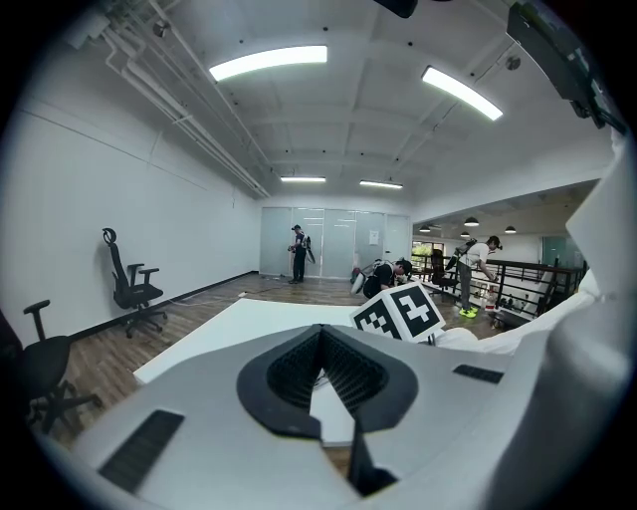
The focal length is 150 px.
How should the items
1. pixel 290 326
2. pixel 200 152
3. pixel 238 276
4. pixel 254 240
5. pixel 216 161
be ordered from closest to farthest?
pixel 290 326
pixel 200 152
pixel 216 161
pixel 238 276
pixel 254 240

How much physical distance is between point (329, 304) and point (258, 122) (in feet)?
12.85

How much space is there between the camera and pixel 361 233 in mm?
4699

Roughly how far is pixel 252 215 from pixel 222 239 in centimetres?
160.1

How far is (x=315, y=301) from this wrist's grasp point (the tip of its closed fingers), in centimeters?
274.2

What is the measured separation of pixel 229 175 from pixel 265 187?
1526mm

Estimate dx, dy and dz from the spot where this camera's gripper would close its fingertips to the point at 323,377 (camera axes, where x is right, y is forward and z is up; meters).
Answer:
(0.003, 0.168, -0.219)

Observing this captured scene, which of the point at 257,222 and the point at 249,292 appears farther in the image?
the point at 257,222

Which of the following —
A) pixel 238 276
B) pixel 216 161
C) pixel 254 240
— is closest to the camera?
pixel 216 161

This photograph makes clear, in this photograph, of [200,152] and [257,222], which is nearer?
[200,152]

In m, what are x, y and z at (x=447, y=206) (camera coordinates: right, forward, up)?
(3.226, 3.005, 1.189)

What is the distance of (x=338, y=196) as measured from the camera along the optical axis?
15.467ft

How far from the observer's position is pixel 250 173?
3.63 m

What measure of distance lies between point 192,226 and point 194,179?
86.8 cm

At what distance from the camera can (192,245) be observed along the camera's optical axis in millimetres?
2246

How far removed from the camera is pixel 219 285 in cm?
299.9

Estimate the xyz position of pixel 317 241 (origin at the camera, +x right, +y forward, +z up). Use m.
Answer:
(-0.059, 4.728, 0.394)

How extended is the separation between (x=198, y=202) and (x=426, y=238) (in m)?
6.41

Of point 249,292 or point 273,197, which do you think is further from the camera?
point 273,197

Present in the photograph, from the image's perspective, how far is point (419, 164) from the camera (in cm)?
347.6

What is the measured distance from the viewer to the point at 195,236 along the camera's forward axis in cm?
230.9

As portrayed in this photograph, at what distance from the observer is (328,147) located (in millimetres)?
3434

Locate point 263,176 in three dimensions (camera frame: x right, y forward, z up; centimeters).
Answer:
(-179.4, 438.1, 249.7)

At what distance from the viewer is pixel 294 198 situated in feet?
15.58

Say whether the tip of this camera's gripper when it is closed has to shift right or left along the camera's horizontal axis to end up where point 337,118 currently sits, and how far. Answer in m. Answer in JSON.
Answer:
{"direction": "right", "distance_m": 0.361}

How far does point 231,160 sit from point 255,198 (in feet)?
7.28

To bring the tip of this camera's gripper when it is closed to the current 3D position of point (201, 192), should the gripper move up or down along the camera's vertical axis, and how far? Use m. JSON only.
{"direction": "up", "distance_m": 1.233}
